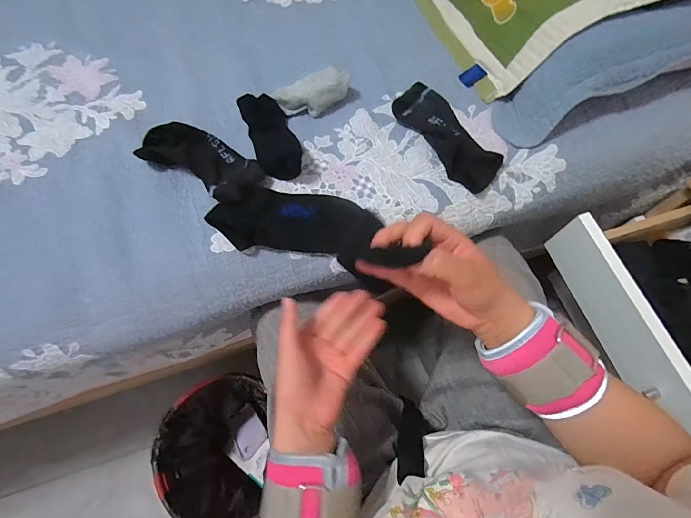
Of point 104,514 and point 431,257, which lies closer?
point 431,257

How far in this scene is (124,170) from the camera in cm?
51.0

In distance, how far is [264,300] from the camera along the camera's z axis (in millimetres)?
480

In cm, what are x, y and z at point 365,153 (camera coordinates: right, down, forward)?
(2.9, -14.9, 50.4)

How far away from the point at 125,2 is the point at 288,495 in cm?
82.1

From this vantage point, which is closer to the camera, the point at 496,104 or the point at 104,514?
the point at 496,104

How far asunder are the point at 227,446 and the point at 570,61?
3.063 ft

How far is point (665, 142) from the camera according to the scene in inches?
20.06

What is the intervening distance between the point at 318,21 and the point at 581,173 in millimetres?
490

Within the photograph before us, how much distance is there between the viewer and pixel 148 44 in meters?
0.59

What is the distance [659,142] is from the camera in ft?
1.67

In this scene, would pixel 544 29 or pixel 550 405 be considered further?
pixel 544 29

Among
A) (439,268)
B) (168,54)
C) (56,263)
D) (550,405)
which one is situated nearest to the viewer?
(439,268)

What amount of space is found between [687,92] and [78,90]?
3.046ft

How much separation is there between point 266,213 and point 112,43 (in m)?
0.45

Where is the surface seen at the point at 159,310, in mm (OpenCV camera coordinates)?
(-239, 66, 456)

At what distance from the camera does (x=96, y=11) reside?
0.64 metres

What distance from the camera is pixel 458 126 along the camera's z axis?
1.653 feet

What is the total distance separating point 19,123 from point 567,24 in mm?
801

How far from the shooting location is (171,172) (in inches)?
20.09

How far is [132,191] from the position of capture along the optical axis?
494 millimetres

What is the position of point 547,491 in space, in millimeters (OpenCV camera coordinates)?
(132, 152, 233)

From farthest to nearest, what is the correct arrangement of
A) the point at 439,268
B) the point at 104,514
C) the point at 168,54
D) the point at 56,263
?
the point at 104,514 → the point at 168,54 → the point at 56,263 → the point at 439,268
